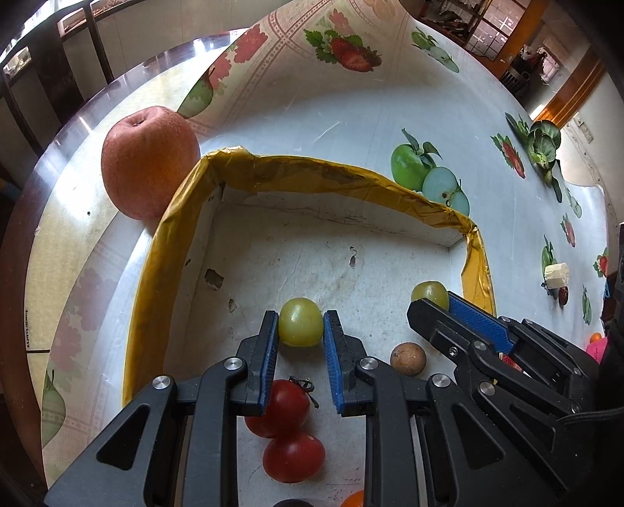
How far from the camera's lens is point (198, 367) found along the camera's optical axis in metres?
0.112

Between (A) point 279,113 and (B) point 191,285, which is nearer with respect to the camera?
(B) point 191,285

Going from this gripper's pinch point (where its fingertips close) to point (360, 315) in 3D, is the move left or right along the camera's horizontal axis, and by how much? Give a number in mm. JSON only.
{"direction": "right", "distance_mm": 37}

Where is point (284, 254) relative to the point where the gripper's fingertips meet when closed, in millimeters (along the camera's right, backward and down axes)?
(-9, -11, -36)

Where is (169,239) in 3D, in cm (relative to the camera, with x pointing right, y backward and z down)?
(-5.4, -8.9, -0.7)

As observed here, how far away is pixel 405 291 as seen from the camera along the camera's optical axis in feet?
0.488

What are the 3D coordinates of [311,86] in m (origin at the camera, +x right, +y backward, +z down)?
(0.011, -0.182, -0.157)

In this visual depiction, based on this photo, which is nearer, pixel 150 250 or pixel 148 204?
pixel 150 250

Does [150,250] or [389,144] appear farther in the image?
[389,144]

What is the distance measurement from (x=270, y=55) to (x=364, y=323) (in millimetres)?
238

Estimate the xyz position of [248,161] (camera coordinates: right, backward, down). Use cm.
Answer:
(-2.5, -11.2, -4.7)

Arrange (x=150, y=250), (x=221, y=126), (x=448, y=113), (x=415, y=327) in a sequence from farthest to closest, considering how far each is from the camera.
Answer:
(x=448, y=113)
(x=221, y=126)
(x=415, y=327)
(x=150, y=250)

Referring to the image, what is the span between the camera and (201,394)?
61 mm

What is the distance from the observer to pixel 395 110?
189 millimetres

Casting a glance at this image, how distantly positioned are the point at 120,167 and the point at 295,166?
0.097 m

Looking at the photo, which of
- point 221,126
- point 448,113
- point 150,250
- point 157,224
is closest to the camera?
point 150,250

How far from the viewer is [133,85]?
239 millimetres

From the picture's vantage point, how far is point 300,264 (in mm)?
142

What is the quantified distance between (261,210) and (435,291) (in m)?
0.114

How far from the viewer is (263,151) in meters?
0.170

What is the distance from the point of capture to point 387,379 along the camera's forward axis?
6.9 centimetres

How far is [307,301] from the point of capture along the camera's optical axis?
0.119 meters

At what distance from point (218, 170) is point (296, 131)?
93 millimetres

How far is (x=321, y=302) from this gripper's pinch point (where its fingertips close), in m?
0.016

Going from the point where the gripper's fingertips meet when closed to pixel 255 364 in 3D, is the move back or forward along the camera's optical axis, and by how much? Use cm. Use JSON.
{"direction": "back", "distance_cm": 5.1}

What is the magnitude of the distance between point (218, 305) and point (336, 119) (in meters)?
0.172

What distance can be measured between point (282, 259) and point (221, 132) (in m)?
0.119
